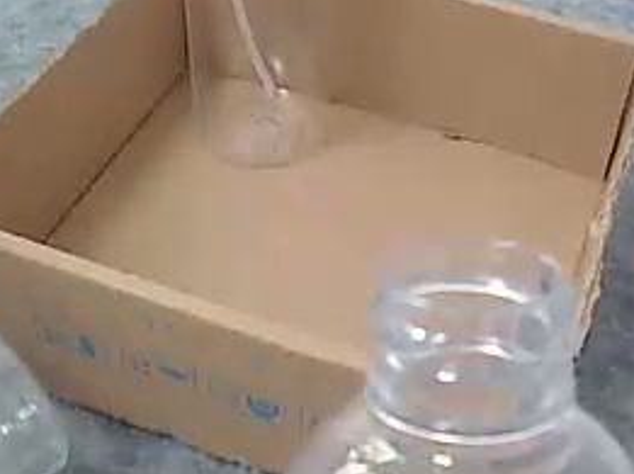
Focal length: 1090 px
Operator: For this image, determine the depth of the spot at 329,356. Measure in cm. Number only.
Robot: 24
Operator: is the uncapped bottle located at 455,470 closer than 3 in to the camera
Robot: No
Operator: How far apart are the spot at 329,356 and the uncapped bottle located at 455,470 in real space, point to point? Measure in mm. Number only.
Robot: 131
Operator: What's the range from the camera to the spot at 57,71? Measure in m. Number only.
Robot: 0.32
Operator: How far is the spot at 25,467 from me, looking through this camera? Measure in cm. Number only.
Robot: 27
